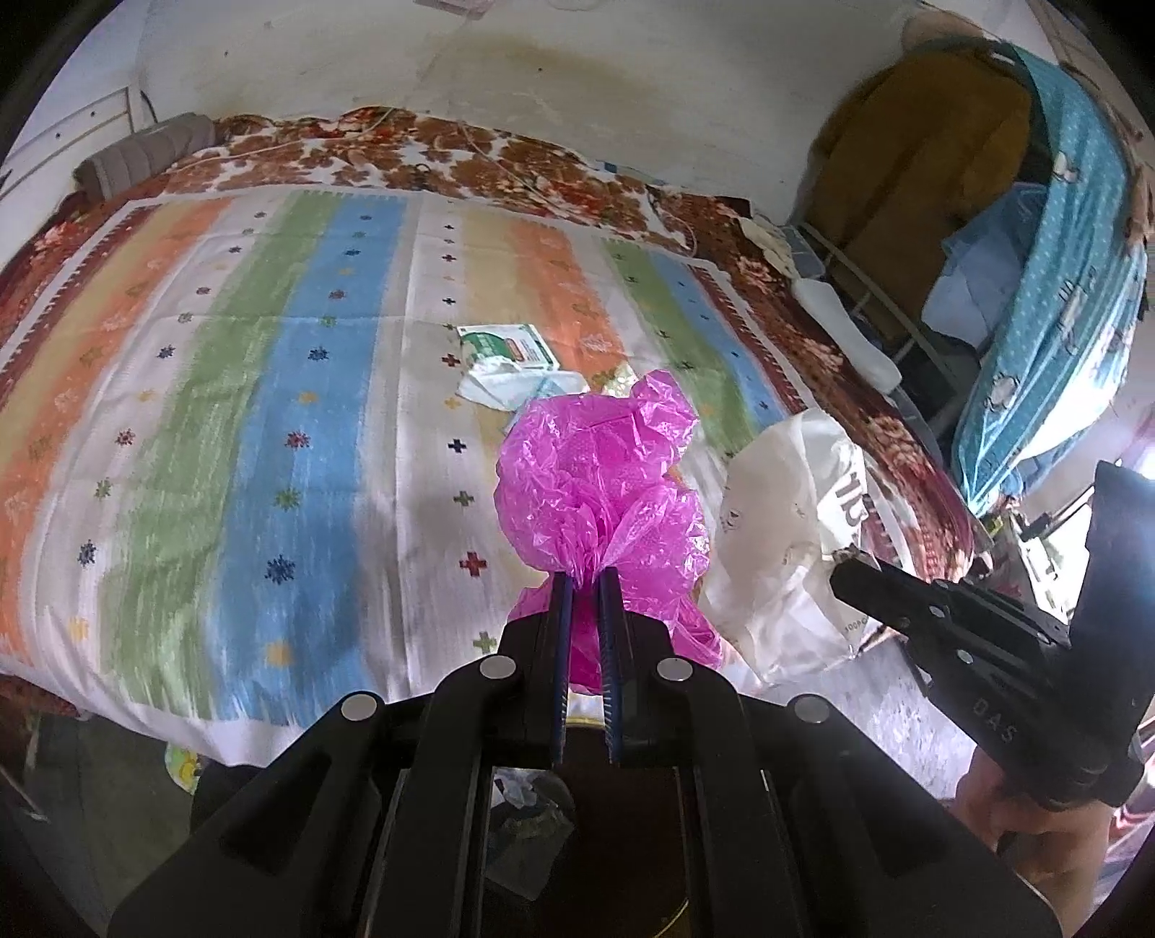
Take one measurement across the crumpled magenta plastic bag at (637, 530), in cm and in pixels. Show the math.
Physical size ≈ 5.9 cm
Edges: (512, 547), (705, 522)
Size in pixels = √((705 - 512)² + (547 - 522)²) = 195 px
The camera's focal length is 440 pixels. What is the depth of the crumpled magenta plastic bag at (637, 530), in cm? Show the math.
Distance from the camera = focal length · physical size / size in pixels = 440 · 5.9 / 195 = 13.3 cm
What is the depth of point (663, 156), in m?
1.02
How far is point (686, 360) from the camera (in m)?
0.64
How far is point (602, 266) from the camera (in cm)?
74.3
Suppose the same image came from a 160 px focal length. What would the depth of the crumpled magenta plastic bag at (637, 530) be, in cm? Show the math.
Distance from the camera = focal length · physical size / size in pixels = 160 · 5.9 / 195 = 4.8 cm
